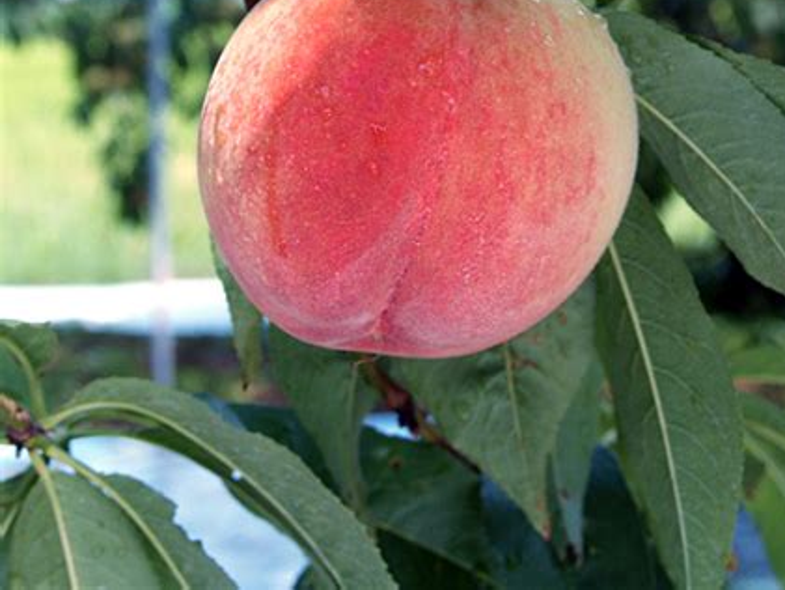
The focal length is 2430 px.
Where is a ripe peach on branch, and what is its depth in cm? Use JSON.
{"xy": [416, 154], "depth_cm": 42.4}
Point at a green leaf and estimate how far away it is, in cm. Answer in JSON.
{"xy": [739, 167], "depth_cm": 47.1}
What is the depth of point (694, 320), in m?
0.51
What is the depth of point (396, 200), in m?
0.42
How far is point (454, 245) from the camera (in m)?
0.43
